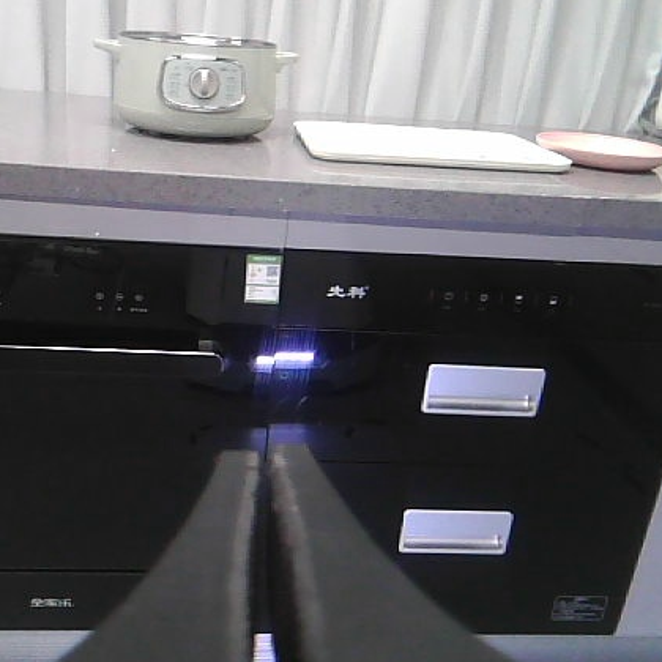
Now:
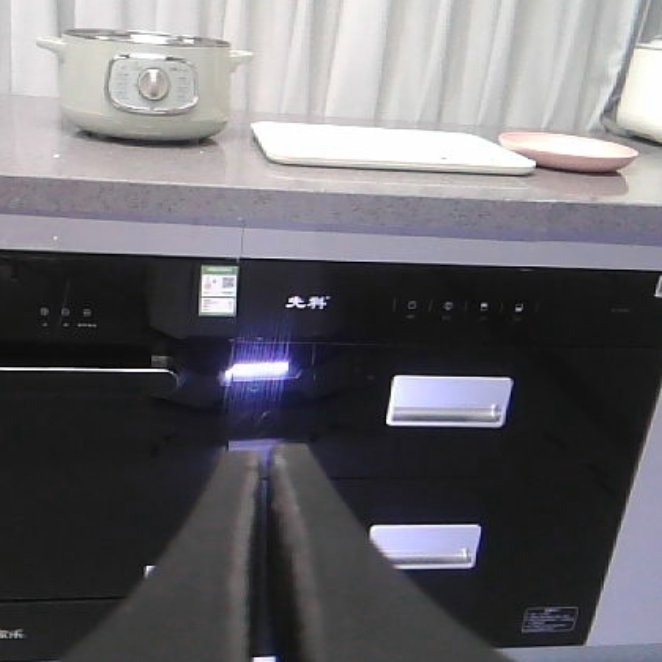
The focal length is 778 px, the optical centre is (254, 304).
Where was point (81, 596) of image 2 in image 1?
[127, 569]
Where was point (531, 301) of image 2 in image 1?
[565, 295]
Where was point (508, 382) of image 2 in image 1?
[541, 373]
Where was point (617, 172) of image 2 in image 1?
[652, 171]
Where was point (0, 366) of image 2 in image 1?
[58, 347]
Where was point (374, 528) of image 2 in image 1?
[407, 512]
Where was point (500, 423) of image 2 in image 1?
[533, 412]
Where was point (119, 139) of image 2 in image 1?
[169, 135]
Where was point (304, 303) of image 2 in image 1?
[345, 292]
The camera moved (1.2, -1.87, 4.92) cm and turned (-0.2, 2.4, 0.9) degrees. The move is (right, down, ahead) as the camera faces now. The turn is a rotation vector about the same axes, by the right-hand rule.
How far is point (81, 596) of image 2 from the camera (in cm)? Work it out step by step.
In image 1: (127, 569)
Lens distortion: small
With the camera's turn undone = (127, 569) rotated by (0.2, -2.4, -0.9) degrees = (98, 570)
Shift in y = 570 - 596 = -26 px
Pixels from centre = 570 - 304 = 266 px
Depth = (focal length * move down - pixels from centre * move ahead) / shift = (778 * (-1.87) - 266 * 4.92) / (-26) = (-1454.86 - 1308.72) / (-26) = -2763.58 / (-26) = 106.3 cm
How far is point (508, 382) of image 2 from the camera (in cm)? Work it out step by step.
In image 1: (541, 373)
Lens distortion: small
With the camera's turn undone = (541, 373) rotated by (0.2, -2.4, -0.9) degrees = (505, 365)
Shift in y = 365 - 382 = -17 px
Pixels from centre = 365 - 304 = 61 px
Depth = (focal length * move down - pixels from centre * move ahead) / shift = (778 * (-1.87) - 61 * 4.92) / (-17) = (-1454.86 - 300.12) / (-17) = -1754.98 / (-17) = 103.2 cm
